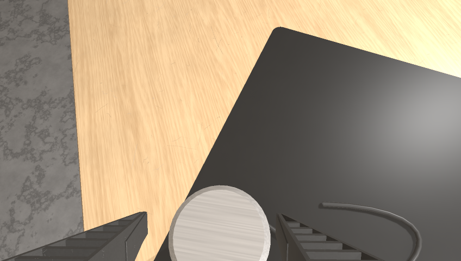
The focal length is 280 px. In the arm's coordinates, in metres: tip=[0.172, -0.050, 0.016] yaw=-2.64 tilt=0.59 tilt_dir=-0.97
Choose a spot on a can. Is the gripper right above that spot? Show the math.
Can: pixel (219, 227)
Spot straight below the gripper: (219, 231)
Error right in the image ≈ 0.000 m
Error up in the image ≈ 0.002 m
Image right, in the arm's axes = (cos(yaw), sin(yaw)) = (cos(-2.64), sin(-2.64)) = (-0.877, -0.481)
Image up, in the arm's axes = (-sin(yaw), cos(yaw)) = (0.481, -0.877)
Move = error right * image right + error up * image up = 0.000 * (-0.877, -0.481) + 0.002 * (0.481, -0.877) = (0.001, -0.002) m
Goal = tip + move = (0.172, -0.050) + (0.001, -0.002) = (0.173, -0.052) m
Length of the move = sqrt(0.001^2 + (-0.002)^2) = 0.002 m
Lined up (within 0.02 m)? 0.002 < 0.02, so yes
